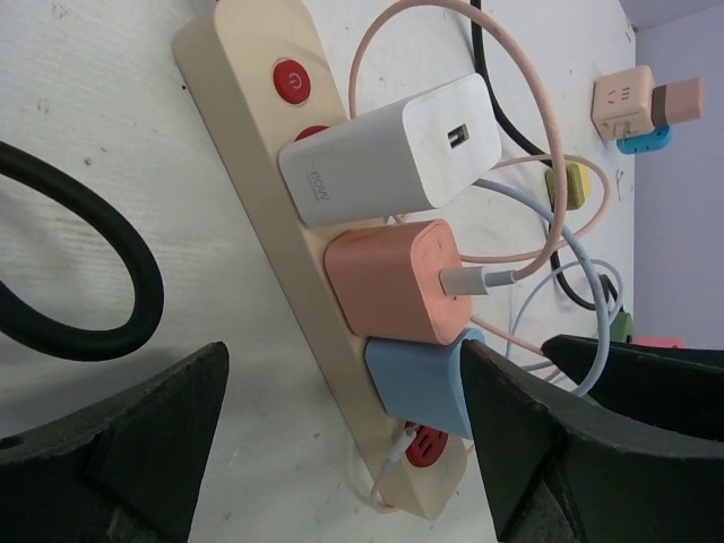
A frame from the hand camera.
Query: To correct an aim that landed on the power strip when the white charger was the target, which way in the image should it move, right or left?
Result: right
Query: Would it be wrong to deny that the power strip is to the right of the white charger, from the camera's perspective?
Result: no
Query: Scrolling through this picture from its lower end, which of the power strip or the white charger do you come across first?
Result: the white charger
